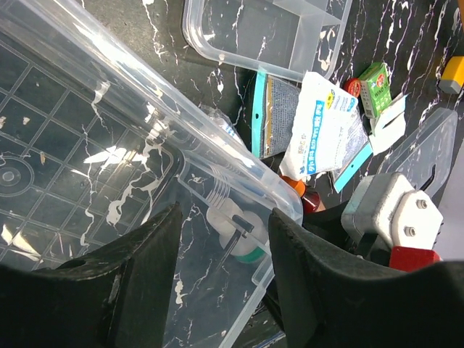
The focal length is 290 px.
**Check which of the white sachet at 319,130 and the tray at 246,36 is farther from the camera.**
The white sachet.

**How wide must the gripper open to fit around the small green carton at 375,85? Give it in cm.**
3.6 centimeters.

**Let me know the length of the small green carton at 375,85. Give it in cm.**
6.4 centimeters.

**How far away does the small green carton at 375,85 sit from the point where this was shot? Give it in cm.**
32.8 centimeters.

